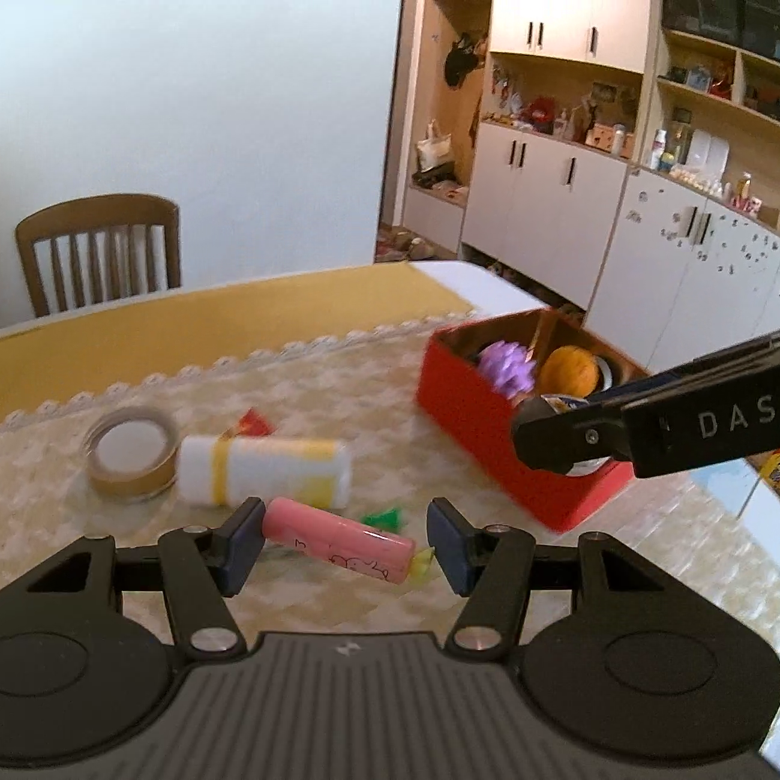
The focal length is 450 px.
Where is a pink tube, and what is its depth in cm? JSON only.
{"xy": [336, 546], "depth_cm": 14.0}
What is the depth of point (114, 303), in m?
0.493
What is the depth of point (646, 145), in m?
1.447
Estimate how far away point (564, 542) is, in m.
0.277
